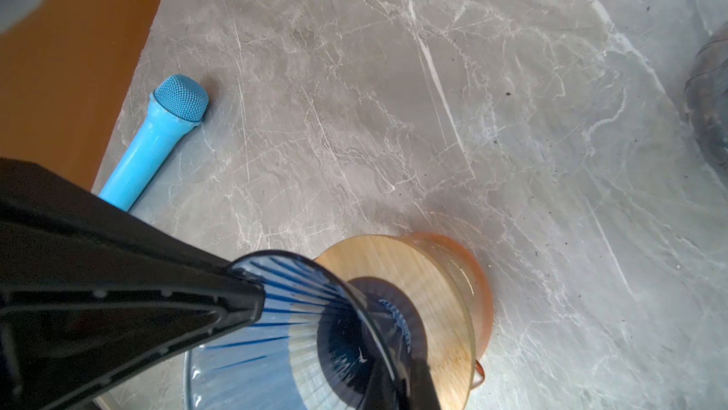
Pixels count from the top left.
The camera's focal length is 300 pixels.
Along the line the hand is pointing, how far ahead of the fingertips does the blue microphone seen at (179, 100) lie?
26.9 cm forward.
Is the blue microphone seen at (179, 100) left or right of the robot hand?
left
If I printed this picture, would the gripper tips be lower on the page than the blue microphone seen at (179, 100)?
Yes.
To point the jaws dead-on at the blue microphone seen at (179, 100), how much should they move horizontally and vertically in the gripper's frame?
23.9 cm left, 3.8 cm up.
